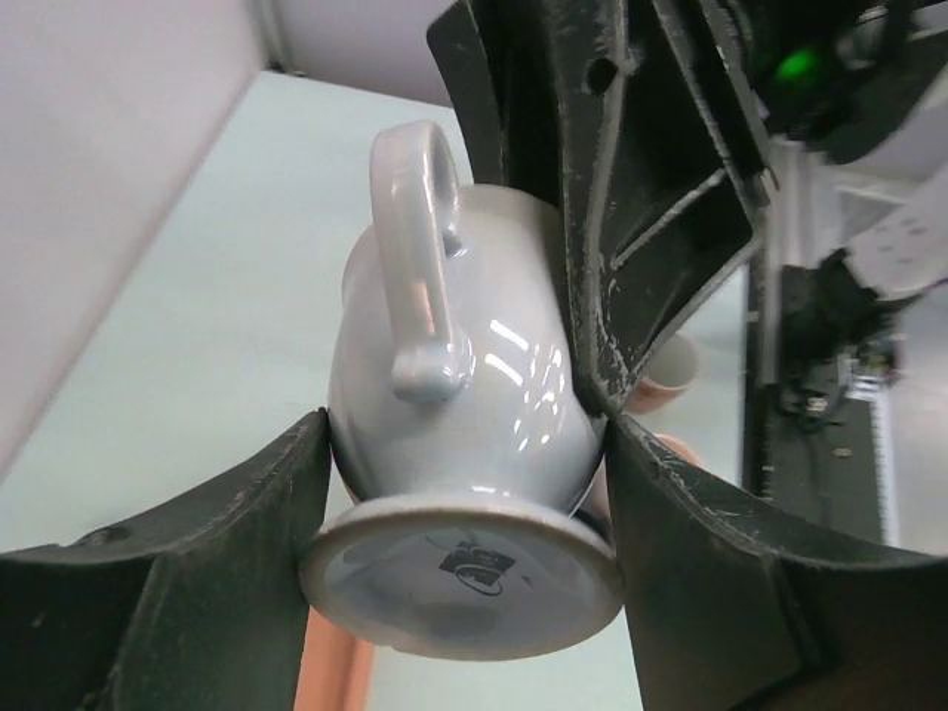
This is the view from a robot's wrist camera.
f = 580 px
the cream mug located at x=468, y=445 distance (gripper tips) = 45 mm
